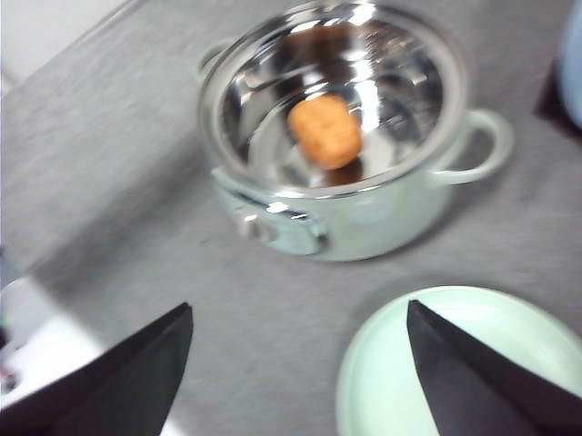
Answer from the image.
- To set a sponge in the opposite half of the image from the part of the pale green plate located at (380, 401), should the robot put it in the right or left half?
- Left
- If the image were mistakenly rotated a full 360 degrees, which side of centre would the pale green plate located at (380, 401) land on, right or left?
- Right
